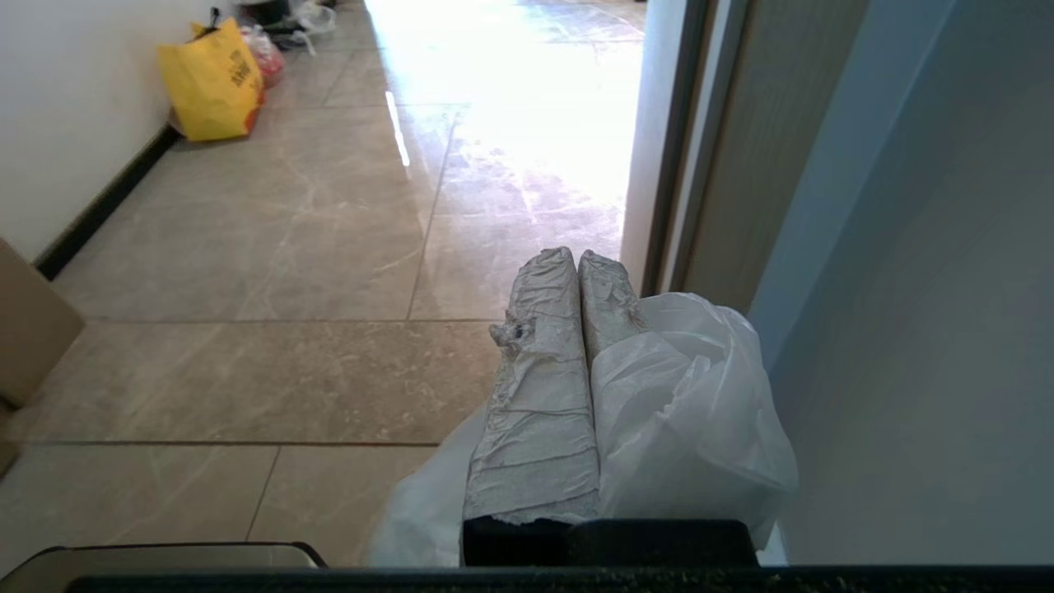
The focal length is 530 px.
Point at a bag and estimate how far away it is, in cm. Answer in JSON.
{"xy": [210, 71], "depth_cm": 135.0}
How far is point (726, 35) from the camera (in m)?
0.38
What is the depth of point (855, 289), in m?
0.48
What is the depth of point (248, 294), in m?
1.06
